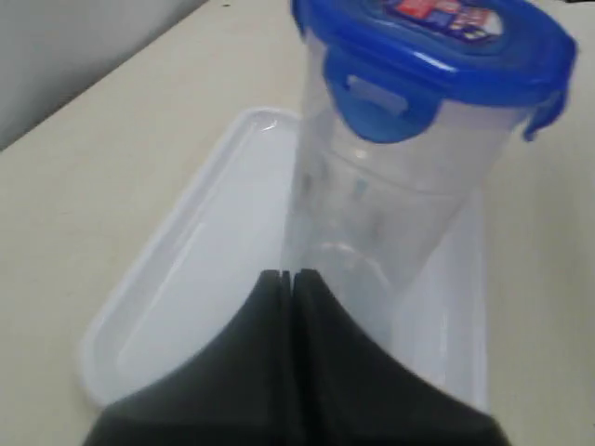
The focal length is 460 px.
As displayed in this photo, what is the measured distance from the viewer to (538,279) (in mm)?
307

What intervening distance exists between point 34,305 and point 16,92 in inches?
6.45

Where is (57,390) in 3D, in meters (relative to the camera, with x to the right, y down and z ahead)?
(-0.112, 0.089, 0.218)

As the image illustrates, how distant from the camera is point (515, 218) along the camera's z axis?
34.6 centimetres

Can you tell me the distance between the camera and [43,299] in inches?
9.82

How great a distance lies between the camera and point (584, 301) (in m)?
0.30

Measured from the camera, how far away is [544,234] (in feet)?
1.11

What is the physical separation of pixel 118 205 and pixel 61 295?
0.07 metres

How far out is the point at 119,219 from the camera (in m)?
0.30

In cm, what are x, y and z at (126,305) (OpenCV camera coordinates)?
(-9.0, 5.5, 24.6)

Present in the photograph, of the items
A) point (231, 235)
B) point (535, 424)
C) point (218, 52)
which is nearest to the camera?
point (535, 424)

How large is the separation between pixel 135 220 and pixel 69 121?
12.1 cm

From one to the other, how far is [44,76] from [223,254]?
200 mm

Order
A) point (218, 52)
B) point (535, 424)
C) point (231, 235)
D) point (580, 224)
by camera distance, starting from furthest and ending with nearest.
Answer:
point (218, 52)
point (580, 224)
point (231, 235)
point (535, 424)

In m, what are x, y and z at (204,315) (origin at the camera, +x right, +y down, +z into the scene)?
(-0.051, 0.063, 0.255)

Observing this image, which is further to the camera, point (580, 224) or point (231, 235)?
point (580, 224)

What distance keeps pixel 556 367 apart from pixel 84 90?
40.1 cm

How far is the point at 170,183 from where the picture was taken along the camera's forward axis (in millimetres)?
325

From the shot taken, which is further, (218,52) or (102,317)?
(218,52)

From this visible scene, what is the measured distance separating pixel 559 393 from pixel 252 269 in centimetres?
18.3

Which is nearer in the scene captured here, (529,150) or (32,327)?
(32,327)

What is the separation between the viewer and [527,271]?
31.0 centimetres

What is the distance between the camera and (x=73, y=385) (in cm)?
22.1
